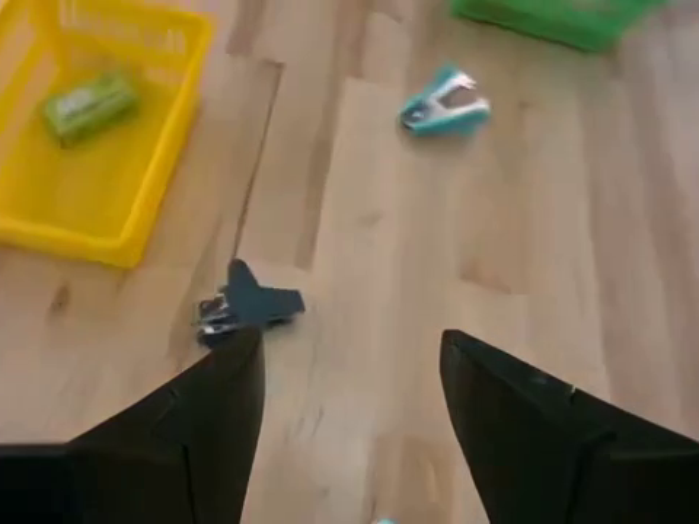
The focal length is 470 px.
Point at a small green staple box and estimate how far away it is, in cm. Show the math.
Pixel: (85, 109)
Opposite edges: (50, 127), (132, 86)
Size in pixels = √((132 − 50)² + (127 − 86)²) = 92 px
True size ≈ 5.6 cm
Distance from the camera = focal length × true size ÷ size in pixels = 470 × 5.6 ÷ 92 = 28.6 cm
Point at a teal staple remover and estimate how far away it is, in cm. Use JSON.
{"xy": [447, 109], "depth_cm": 32.3}
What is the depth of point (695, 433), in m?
0.266
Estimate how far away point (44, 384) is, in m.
0.236
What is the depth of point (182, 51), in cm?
28.9
